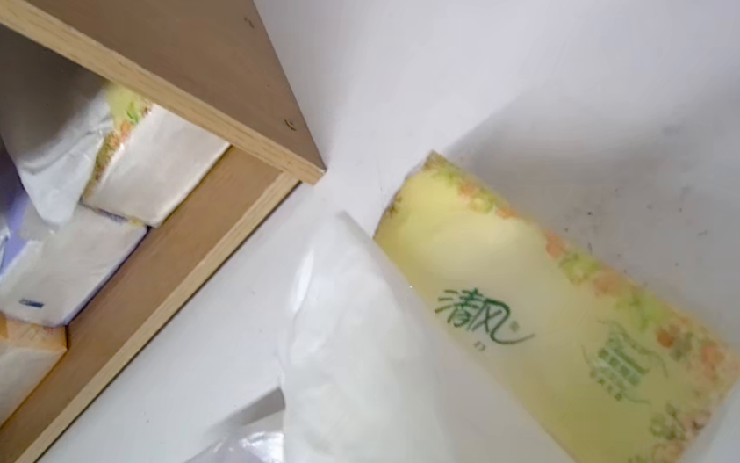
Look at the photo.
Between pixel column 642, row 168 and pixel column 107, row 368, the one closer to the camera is pixel column 642, row 168.
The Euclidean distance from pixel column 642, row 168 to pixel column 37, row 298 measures 34.3 cm.
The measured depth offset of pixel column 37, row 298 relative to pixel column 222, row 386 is 5.2 cm.
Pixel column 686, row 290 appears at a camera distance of 19.1 cm.
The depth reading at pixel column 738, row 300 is 18.1 cm.
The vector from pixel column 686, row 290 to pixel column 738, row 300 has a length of 1.5 cm.
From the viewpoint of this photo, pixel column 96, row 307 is 37.7 cm away.
